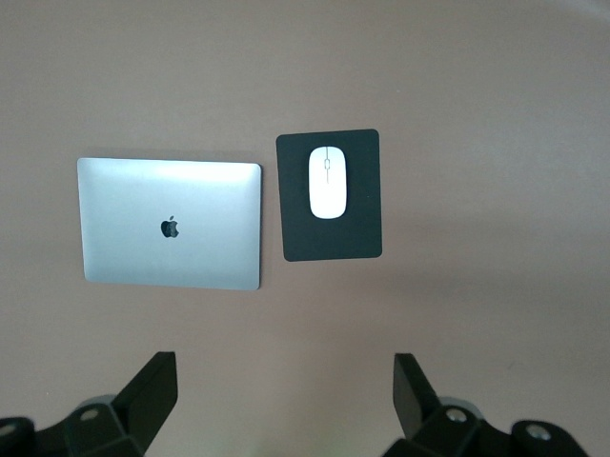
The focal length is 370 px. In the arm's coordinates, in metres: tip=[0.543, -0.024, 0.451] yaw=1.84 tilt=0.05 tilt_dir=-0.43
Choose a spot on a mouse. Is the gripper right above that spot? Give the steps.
Mouse: pixel (327, 159)
Spot straight below the gripper: (311, 234)
Gap right in the picture ≈ 0.028 m
Gap up in the picture ≈ 0.121 m
Picture right, in the arm's axes = (cos(yaw), sin(yaw)) = (cos(1.84), sin(1.84)) = (-0.266, 0.964)
Picture up, in the arm's axes = (-sin(yaw), cos(yaw)) = (-0.964, -0.266)
Move = gap right · picture right + gap up · picture up = 0.028 · (-0.266, 0.964) + 0.121 · (-0.964, -0.266) = (-0.124, -0.005) m
Goal = tip + move = (0.543, -0.024) + (-0.124, -0.005) = (0.419, -0.029) m
Length of the move = √((-0.124)² + (-0.005)²) = 0.124 m
Lined up (within 0.02 m)? 0.124 ≥ 0.02, so no
